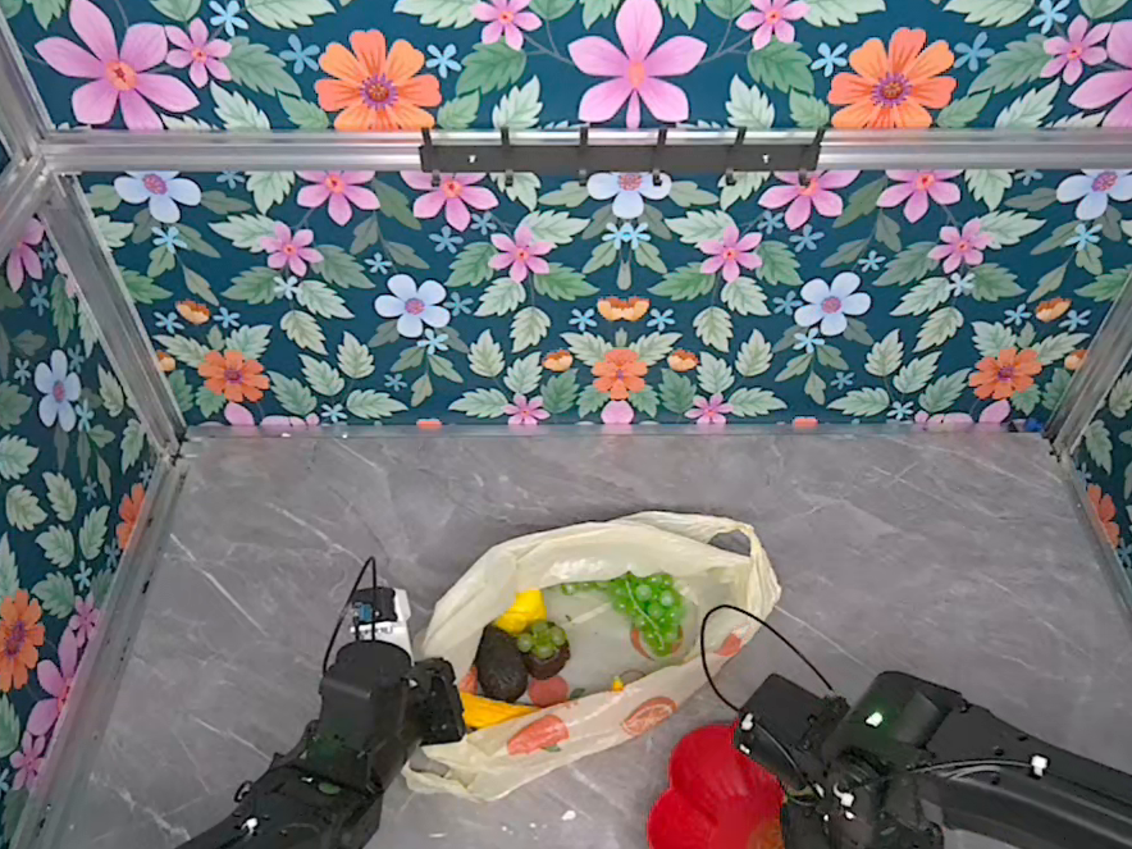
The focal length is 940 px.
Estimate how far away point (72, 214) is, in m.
0.99
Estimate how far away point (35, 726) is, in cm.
98.0
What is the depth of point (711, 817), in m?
0.90
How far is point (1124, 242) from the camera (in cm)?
105.8
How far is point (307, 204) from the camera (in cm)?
101.1
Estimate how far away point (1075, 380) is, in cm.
120.5
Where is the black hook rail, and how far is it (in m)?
(585, 158), 0.939 m
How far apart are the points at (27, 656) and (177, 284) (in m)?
0.45
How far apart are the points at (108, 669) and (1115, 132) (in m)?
1.22
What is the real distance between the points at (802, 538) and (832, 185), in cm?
40.3
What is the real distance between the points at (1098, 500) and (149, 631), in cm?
117.4
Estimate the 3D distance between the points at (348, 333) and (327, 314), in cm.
3.6
